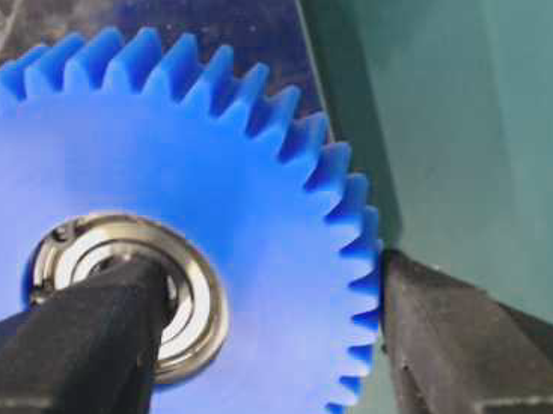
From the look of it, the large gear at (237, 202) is 0.145m from the camera.
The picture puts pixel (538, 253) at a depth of 0.251m.
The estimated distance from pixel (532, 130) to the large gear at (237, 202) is 0.118m.
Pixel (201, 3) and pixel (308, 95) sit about 0.031m from each other.
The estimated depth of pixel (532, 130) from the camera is 0.240m.
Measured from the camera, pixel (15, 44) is 0.221m away.
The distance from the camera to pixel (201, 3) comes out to 0.216m.
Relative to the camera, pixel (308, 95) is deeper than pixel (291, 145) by 0.073m.
